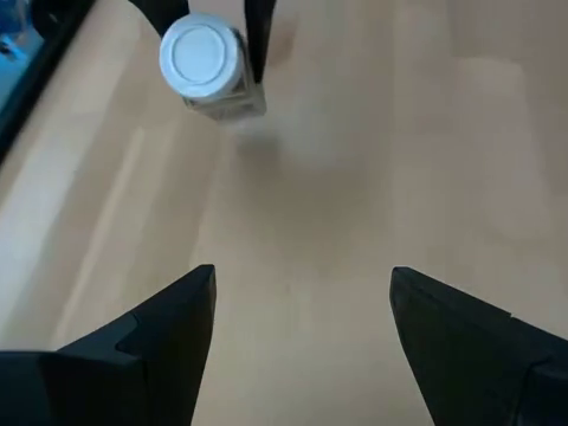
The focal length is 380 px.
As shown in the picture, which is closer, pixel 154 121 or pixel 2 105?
pixel 154 121

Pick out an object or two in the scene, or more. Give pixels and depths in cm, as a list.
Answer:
- carried jar (205, 65): 20.3 cm

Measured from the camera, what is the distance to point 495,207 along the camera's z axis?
0.847 feet

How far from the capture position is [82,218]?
0.322 meters

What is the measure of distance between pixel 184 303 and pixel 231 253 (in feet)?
0.660

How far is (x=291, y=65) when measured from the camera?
1.189 feet

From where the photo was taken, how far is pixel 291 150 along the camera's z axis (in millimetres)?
313

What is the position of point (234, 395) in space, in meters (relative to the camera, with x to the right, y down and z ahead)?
(-0.030, 0.111, 0.230)

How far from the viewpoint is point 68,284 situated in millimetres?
291

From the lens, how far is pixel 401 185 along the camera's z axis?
27.9 centimetres

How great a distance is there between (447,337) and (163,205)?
0.883ft

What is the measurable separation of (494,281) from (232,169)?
201mm

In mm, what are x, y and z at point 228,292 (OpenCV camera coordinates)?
(-38, 55, 263)

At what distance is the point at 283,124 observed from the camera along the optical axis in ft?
1.078

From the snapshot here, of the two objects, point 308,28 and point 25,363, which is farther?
point 308,28

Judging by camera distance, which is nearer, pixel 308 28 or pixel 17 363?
pixel 17 363

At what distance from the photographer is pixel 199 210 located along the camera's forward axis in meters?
0.302

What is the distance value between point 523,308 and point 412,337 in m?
0.170
